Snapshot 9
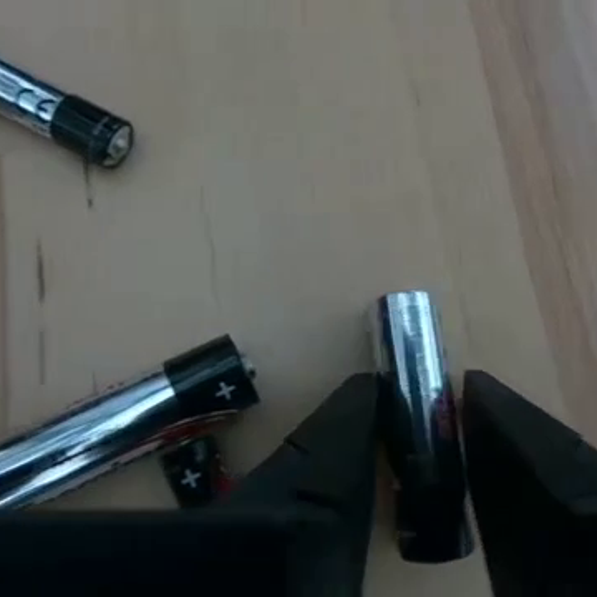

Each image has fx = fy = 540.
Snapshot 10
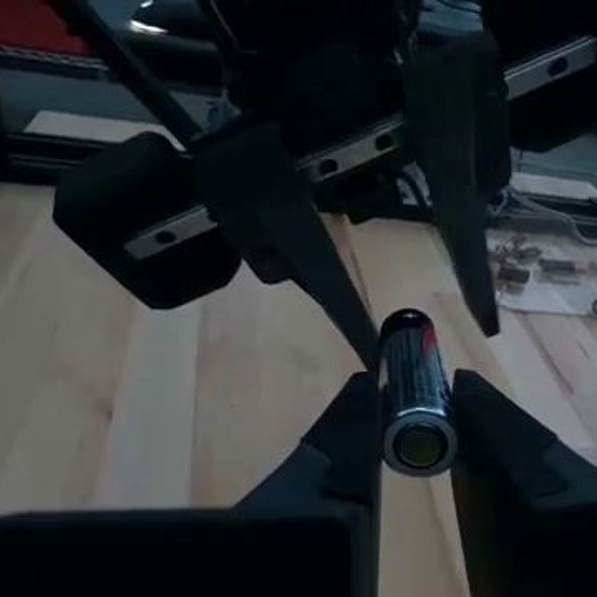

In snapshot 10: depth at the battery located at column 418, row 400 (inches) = 4
